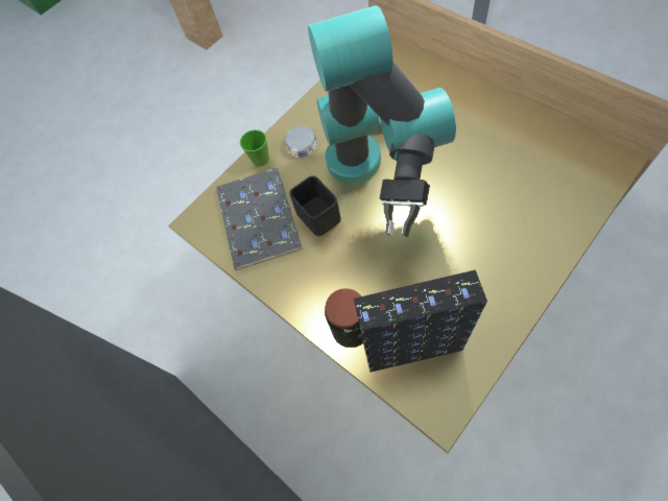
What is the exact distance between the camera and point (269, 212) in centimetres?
120.1

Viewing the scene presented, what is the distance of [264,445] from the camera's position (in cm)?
159.8

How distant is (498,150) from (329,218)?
0.477 metres

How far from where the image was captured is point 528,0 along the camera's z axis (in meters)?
2.387

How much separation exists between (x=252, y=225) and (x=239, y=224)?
0.033 m

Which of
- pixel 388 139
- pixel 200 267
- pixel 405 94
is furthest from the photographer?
pixel 200 267

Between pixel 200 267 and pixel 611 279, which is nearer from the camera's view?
pixel 611 279

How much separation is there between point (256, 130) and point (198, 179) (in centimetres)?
96.6

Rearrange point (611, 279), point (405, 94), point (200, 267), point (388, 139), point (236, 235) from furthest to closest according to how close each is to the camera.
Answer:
point (200, 267), point (611, 279), point (236, 235), point (388, 139), point (405, 94)

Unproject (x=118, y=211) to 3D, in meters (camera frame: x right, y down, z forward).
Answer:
(-0.945, -0.172, 2.096)

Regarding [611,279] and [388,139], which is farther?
[611,279]

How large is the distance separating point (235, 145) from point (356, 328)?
58.84 inches

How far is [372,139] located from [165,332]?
1.113m

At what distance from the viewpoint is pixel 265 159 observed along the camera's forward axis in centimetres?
127.0

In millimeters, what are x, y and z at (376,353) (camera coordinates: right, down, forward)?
(78, 190, 882)

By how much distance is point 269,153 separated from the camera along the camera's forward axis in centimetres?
130.3

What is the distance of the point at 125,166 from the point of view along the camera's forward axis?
220.5cm

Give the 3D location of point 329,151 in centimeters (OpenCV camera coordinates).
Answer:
(-1.2, -25.6, 124.0)

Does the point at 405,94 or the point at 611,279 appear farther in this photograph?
the point at 611,279

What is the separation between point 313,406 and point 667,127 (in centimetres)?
128.2

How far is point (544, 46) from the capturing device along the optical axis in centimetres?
224.1

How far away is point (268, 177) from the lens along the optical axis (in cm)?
124.8

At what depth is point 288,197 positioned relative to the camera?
123.3 centimetres
